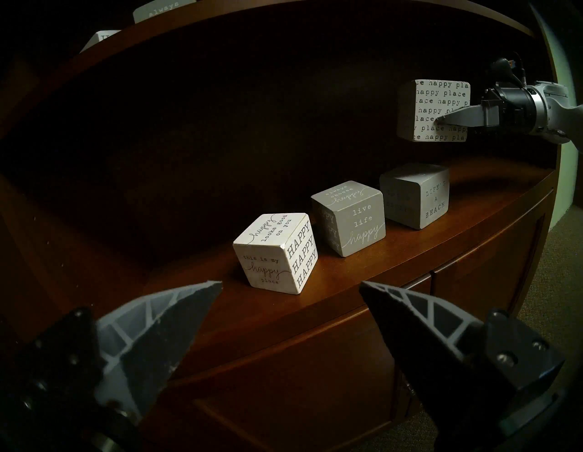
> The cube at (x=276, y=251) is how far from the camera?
about 251 millimeters
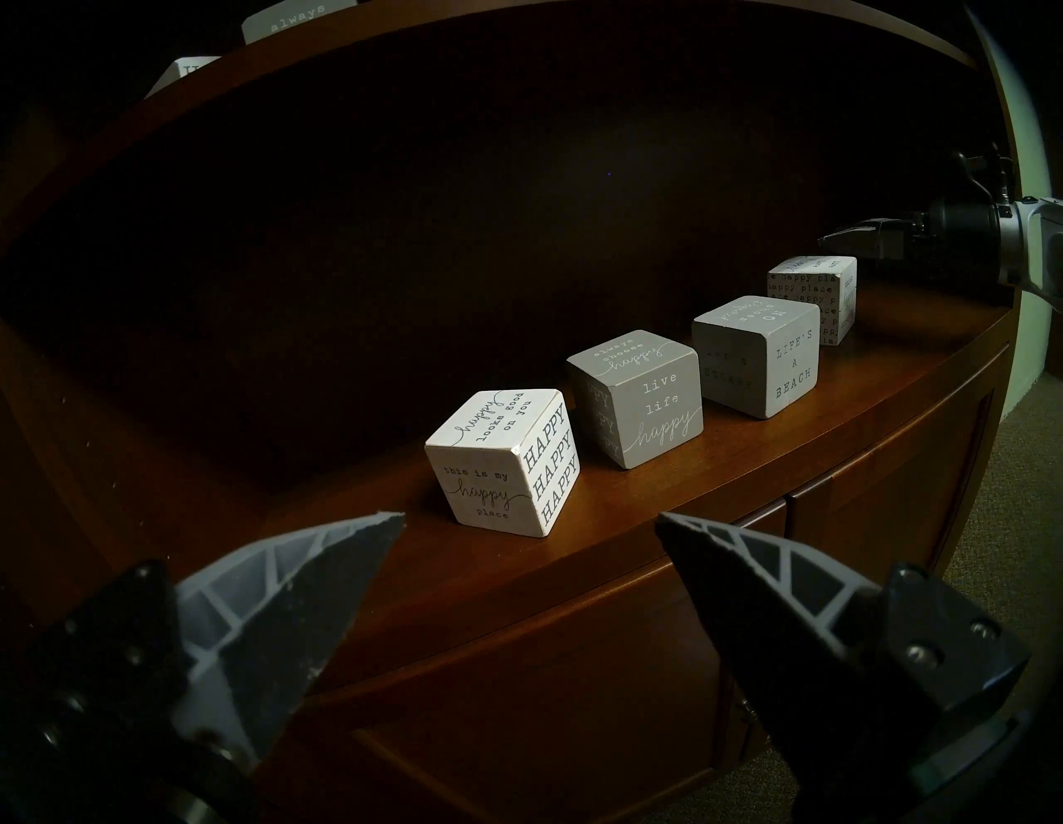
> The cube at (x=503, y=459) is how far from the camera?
about 251 millimeters
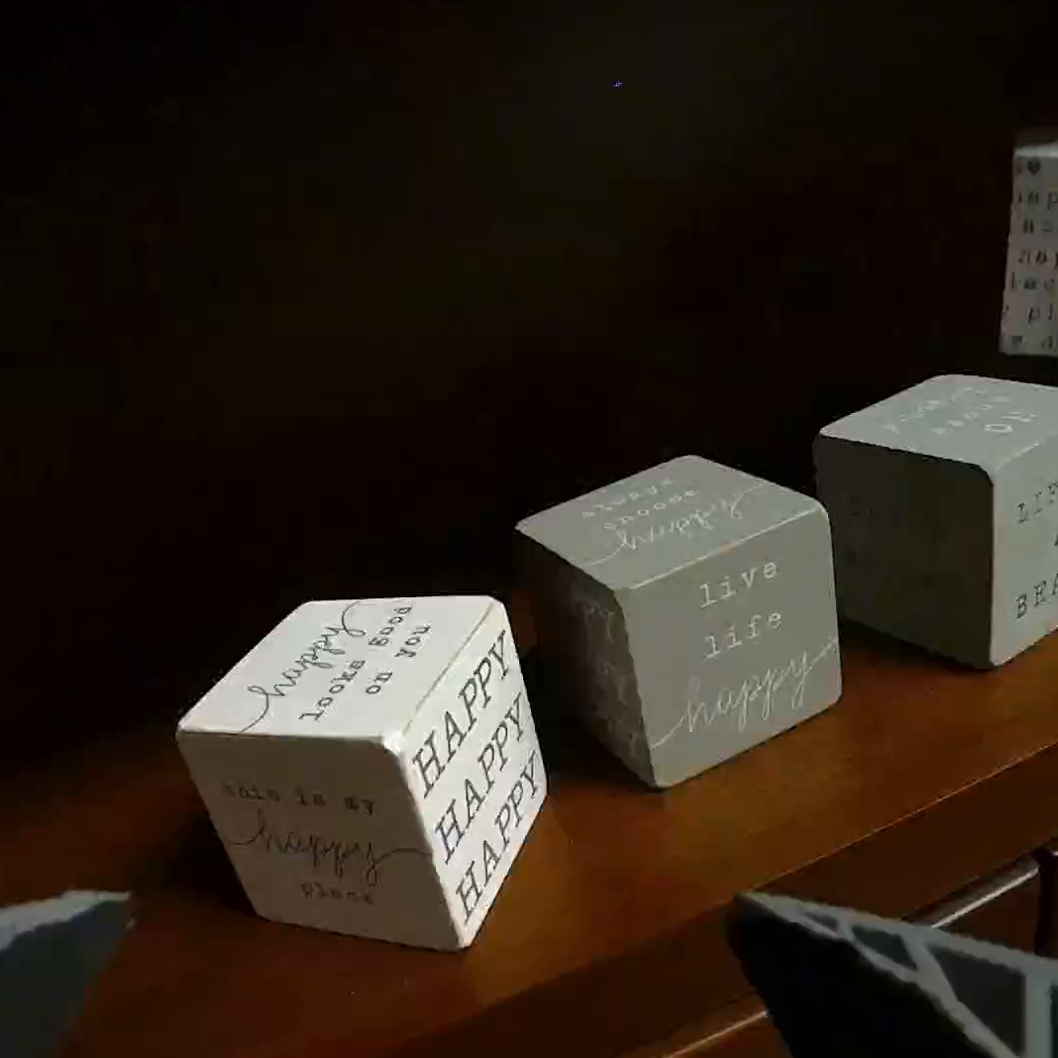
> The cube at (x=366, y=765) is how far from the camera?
about 251 millimeters
